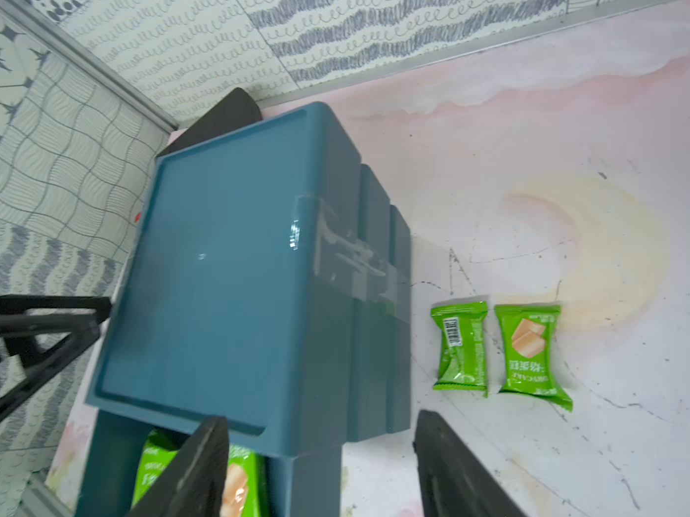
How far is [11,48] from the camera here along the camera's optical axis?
0.526 m

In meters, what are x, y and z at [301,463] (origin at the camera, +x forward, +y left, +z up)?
(0.175, 0.023, -0.099)

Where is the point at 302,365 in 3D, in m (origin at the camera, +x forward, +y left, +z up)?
(0.177, 0.023, -0.053)

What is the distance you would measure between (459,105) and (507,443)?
1.195 ft

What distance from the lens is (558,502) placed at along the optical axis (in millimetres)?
289

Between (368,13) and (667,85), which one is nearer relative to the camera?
(667,85)

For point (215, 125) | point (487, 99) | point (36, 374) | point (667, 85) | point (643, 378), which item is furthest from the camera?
point (215, 125)

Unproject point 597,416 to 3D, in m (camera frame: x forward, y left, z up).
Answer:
(0.295, -0.204, -0.119)

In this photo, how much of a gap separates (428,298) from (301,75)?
0.444 m

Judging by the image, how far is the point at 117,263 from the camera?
709 millimetres

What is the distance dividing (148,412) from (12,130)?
0.651 m

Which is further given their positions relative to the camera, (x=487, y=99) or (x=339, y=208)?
(x=487, y=99)

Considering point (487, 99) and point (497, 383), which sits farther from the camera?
point (487, 99)

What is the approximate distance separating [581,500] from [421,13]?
1.765 ft

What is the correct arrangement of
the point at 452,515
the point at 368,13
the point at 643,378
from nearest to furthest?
the point at 452,515 → the point at 643,378 → the point at 368,13

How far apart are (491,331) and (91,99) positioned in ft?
2.731

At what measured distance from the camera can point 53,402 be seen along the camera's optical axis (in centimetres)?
61.8

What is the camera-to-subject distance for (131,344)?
0.784 feet

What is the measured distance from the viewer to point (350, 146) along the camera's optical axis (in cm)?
25.7

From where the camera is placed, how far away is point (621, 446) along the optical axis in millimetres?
284

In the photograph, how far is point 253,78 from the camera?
0.614 metres

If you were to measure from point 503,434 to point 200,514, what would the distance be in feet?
1.017

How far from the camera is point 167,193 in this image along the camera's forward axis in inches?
11.01
